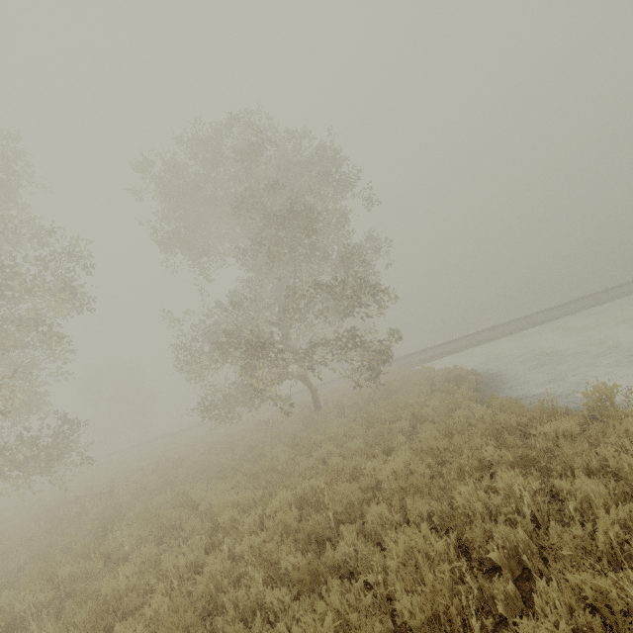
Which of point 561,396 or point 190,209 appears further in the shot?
point 190,209

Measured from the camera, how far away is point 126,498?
36.5 feet

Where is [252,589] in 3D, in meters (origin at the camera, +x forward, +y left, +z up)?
(3.95, 0.80, -3.41)

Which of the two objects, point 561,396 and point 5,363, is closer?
point 561,396

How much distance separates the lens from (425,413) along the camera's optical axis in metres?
9.48

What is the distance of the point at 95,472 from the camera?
70.7ft

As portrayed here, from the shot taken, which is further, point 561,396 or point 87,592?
point 561,396

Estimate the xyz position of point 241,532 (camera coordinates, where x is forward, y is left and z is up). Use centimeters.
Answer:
(561, 132, -383)

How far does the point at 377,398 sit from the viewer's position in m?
14.7

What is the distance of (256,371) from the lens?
1159cm

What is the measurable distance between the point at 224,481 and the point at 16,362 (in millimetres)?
12684

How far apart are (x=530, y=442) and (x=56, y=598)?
31.5 ft

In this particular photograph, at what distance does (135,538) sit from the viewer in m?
7.00

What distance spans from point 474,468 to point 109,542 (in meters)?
8.42

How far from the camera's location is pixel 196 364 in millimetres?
15602

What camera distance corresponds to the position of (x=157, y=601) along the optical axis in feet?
13.9

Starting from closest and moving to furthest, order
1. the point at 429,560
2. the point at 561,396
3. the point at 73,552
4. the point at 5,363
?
the point at 429,560 → the point at 73,552 → the point at 561,396 → the point at 5,363

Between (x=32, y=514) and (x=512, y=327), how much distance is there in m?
34.6

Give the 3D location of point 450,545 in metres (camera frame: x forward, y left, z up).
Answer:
(3.64, -1.54, -2.64)

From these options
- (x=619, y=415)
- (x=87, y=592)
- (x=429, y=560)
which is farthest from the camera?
(x=619, y=415)

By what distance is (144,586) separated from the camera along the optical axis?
519 cm
